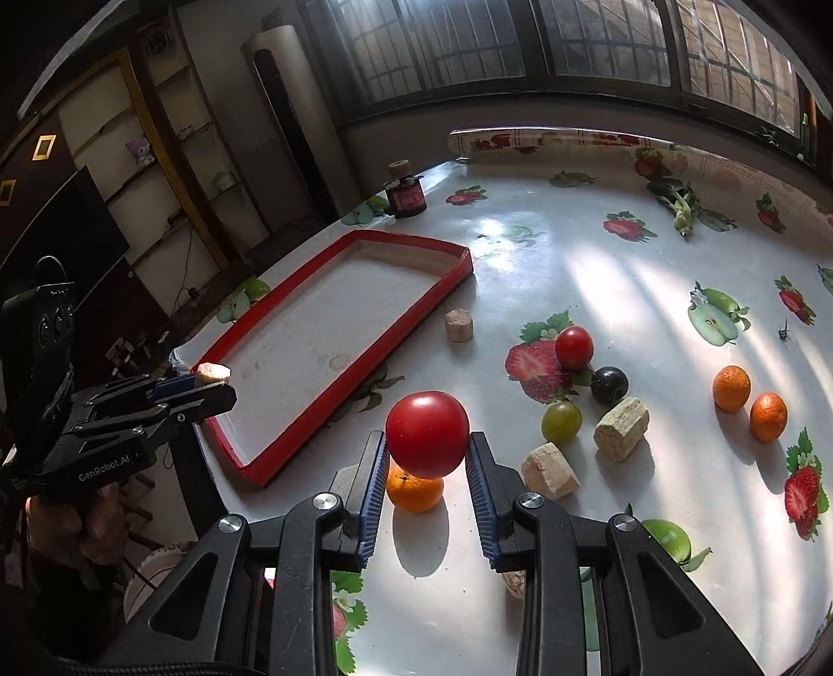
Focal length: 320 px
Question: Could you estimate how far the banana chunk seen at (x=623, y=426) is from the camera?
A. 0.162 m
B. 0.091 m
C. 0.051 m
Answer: A

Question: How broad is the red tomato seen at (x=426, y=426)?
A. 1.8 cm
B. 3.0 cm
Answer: B

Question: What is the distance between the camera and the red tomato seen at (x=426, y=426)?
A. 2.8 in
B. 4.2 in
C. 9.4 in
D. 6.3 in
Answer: B

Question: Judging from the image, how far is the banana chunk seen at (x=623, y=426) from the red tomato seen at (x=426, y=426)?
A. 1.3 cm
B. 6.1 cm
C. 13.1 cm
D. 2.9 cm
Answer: C

